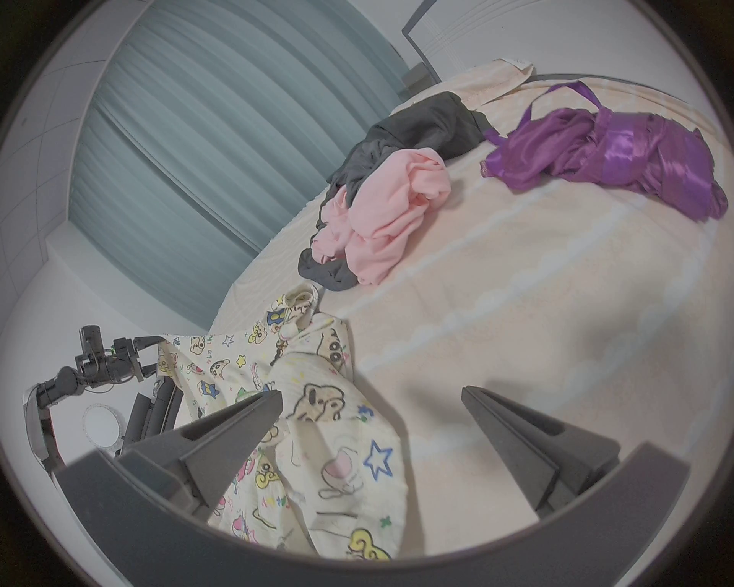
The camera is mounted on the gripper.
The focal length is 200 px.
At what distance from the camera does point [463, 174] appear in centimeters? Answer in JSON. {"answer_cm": 25.0}
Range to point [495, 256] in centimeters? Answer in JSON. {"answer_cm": 15.0}
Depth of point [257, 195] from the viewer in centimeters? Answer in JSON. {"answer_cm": 126.4}
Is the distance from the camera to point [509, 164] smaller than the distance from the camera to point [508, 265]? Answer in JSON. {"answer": false}
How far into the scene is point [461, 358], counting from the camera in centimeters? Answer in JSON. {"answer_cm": 12.5}
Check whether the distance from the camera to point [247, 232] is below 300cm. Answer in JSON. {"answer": true}
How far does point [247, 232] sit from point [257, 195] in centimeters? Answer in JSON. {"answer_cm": 32.9}
